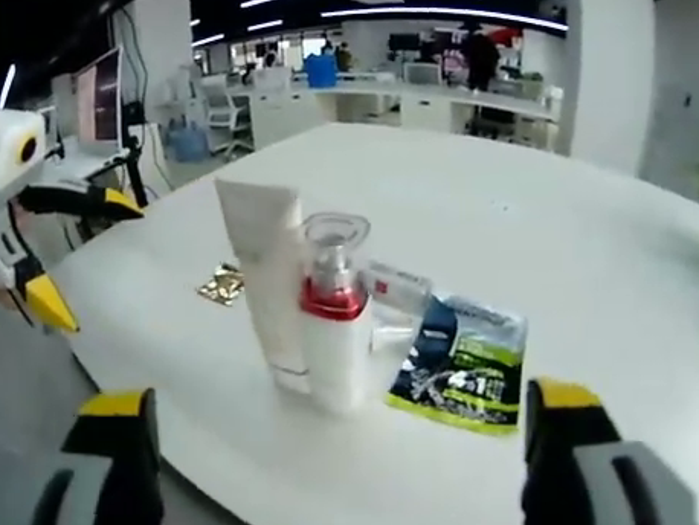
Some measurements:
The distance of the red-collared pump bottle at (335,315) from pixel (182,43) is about 4975 mm.
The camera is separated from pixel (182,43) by 3287 mm.
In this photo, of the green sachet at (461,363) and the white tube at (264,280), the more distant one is the green sachet.
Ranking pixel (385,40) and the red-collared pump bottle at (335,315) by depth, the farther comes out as pixel (385,40).
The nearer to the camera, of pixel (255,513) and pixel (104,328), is pixel (255,513).
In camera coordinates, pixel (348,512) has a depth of 179 mm.
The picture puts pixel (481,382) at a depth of 261 mm.
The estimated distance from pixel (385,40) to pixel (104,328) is 5605 mm.
